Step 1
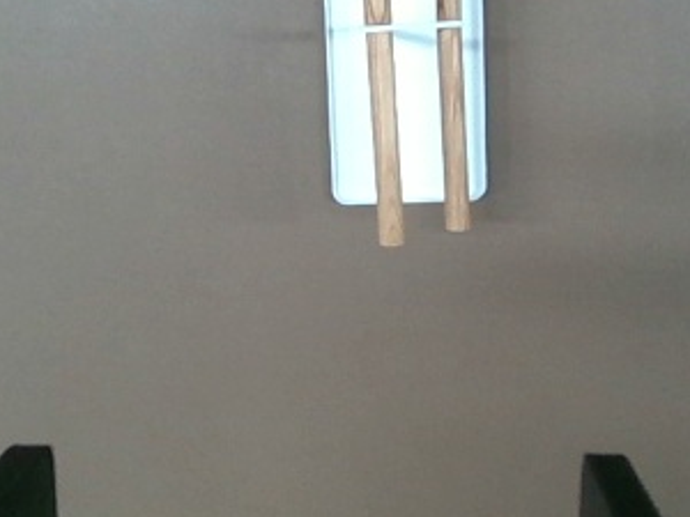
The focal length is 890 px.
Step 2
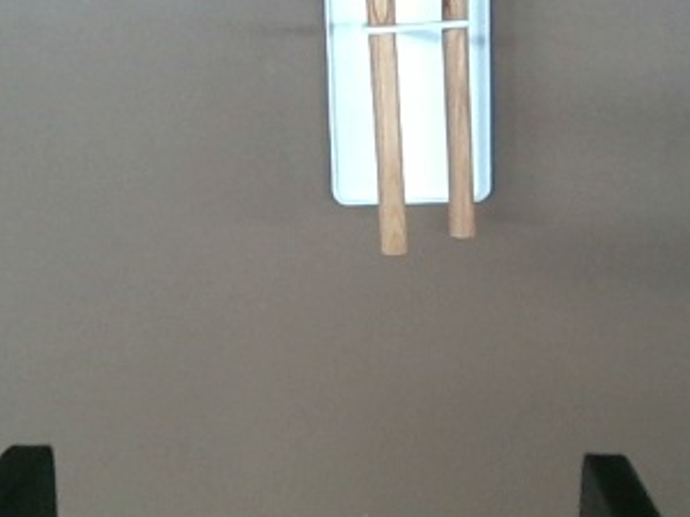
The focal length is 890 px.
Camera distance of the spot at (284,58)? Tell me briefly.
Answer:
57.9 centimetres.
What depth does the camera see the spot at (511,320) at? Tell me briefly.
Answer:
62.1 centimetres or so.
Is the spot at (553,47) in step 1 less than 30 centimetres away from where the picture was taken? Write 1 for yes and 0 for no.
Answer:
0
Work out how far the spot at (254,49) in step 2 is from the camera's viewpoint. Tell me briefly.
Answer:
It's roughly 57.8 centimetres from the lens.
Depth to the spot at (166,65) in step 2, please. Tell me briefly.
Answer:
Roughly 58.4 centimetres.
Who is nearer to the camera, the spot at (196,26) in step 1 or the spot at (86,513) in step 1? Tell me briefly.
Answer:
The spot at (196,26) in step 1 is closer.
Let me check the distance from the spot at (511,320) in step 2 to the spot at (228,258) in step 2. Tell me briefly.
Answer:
Around 20.0 centimetres.
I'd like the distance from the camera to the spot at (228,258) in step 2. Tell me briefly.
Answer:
The spot at (228,258) in step 2 sits about 61.9 centimetres away.
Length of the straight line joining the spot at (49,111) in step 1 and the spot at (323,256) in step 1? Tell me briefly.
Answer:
21.5 centimetres or so.
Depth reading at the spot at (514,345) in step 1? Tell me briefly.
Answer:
Somewhere near 64.1 centimetres.
